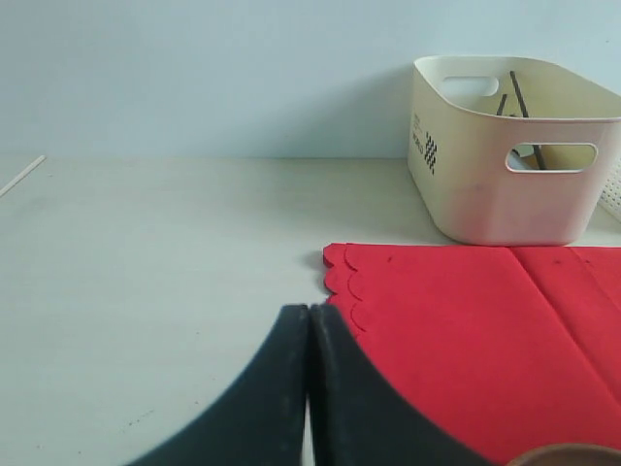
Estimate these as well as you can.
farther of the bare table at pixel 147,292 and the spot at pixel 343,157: the spot at pixel 343,157
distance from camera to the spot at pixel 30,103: 62.0 cm
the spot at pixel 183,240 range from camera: 49.1 cm
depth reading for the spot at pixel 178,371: 34.6 cm
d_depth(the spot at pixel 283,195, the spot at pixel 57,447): 27.6 cm
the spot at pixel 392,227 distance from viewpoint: 50.6 cm
